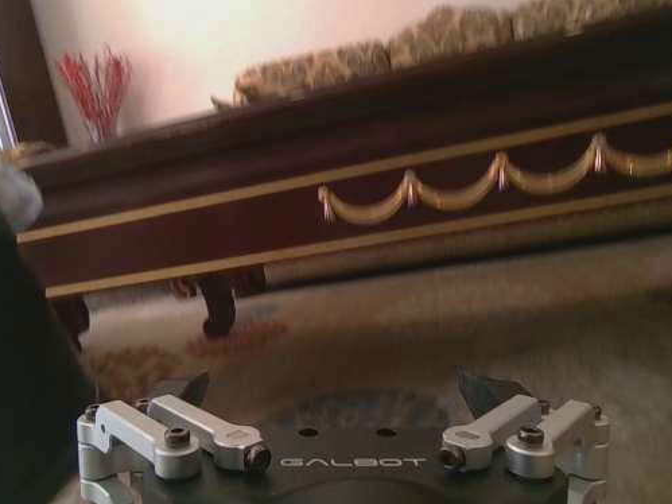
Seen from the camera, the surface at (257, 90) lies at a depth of 188 centimeters.
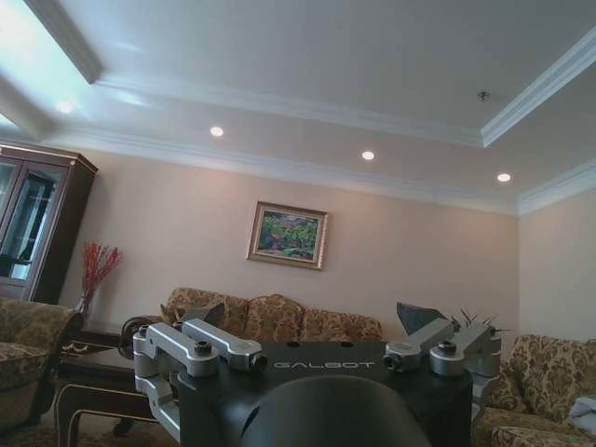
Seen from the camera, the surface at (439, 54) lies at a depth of 226 centimeters.
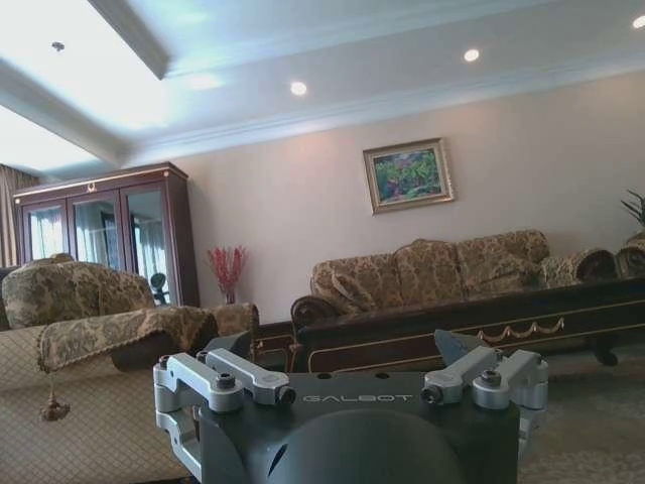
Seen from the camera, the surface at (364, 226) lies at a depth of 361 centimeters.
